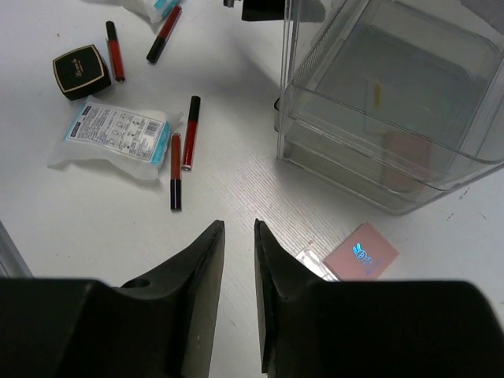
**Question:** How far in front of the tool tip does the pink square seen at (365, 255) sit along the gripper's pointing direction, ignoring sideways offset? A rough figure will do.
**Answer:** around 0.09 metres

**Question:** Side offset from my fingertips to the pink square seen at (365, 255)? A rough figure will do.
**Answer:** 0.14 metres to the right

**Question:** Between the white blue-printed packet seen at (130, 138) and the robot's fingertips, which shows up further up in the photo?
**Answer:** the white blue-printed packet seen at (130, 138)

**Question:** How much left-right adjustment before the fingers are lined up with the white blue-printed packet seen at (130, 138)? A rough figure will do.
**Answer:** 0.15 metres to the left

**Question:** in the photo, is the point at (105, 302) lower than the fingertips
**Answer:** yes

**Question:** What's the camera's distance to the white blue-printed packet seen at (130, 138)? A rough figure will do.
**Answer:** around 0.38 metres

